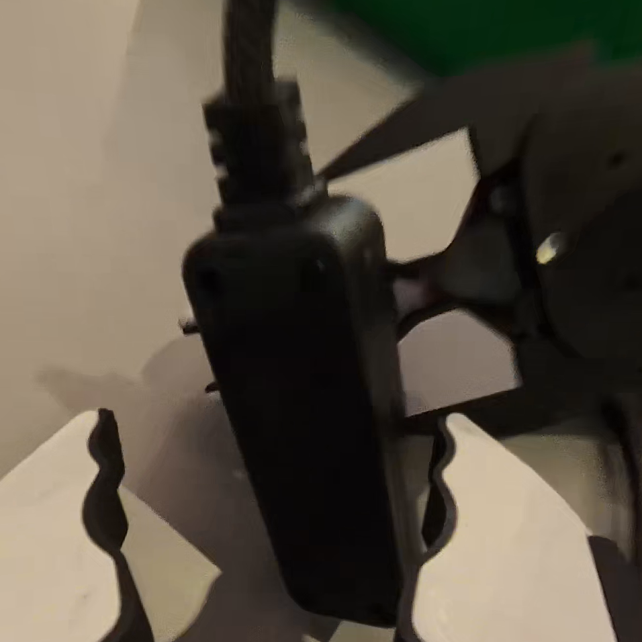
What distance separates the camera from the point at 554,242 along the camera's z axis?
0.151 meters

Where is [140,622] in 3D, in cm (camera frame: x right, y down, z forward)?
(-2.6, 4.3, 6.7)

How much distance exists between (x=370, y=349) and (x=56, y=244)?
0.146 meters

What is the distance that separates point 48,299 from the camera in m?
0.191

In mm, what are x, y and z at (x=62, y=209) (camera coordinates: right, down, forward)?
(-100, -39, 214)

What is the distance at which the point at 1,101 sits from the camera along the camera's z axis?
0.228 meters

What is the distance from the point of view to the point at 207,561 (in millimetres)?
163

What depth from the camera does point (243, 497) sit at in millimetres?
180

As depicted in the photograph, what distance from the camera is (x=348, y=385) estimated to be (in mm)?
113

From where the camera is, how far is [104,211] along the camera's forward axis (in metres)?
0.221

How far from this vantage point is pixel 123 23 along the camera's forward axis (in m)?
0.280

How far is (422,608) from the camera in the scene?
0.069m

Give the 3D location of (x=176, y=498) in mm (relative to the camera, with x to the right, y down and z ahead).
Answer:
(-49, 61, 170)
